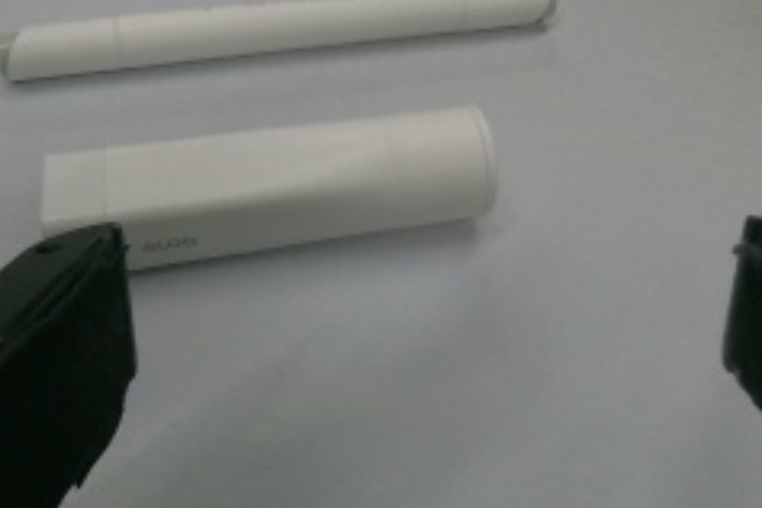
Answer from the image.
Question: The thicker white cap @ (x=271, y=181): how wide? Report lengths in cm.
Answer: 2 centimetres

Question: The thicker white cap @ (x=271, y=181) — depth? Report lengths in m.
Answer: 0.13 metres

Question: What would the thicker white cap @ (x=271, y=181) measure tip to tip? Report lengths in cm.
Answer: 9 centimetres

